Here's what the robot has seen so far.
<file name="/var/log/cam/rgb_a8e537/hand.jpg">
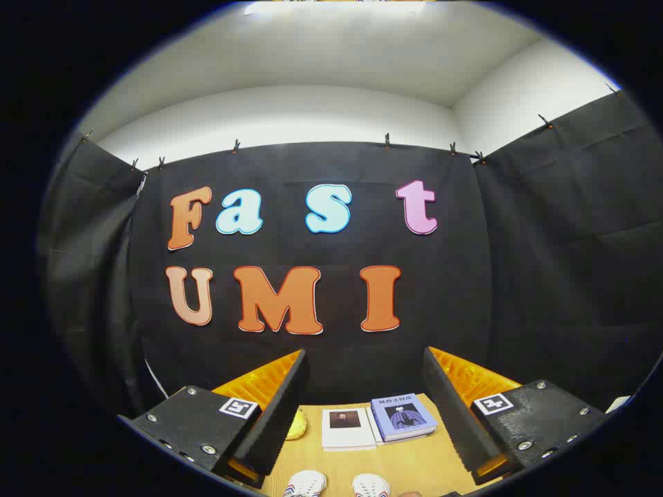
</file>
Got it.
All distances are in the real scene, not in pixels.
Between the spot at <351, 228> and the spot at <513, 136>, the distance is 1.58 metres.
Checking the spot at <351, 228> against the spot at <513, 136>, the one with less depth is the spot at <351, 228>.
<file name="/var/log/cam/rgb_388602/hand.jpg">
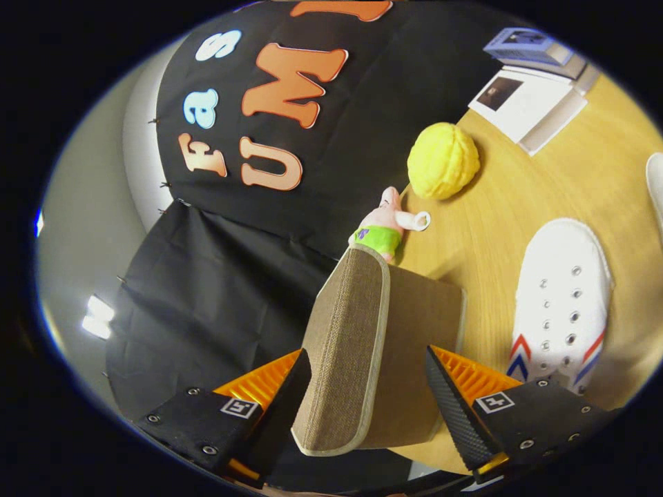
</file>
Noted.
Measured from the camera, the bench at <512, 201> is 0.22 metres away.
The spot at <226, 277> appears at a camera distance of 1.04 metres.
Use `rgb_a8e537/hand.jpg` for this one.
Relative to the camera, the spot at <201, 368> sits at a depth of 0.78 metres.
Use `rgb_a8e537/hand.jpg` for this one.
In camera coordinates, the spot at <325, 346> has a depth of 0.82 metres.
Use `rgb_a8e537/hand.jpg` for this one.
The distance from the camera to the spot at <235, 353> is 0.81 metres.
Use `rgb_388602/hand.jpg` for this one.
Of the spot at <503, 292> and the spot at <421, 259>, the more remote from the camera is the spot at <421, 259>.
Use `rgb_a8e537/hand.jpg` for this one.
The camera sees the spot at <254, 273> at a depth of 0.87 metres.
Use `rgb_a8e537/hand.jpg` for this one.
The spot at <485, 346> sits 0.79 metres from the camera.
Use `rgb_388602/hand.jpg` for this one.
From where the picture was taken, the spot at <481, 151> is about 0.32 metres away.
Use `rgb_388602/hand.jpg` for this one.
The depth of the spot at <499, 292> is 0.20 metres.
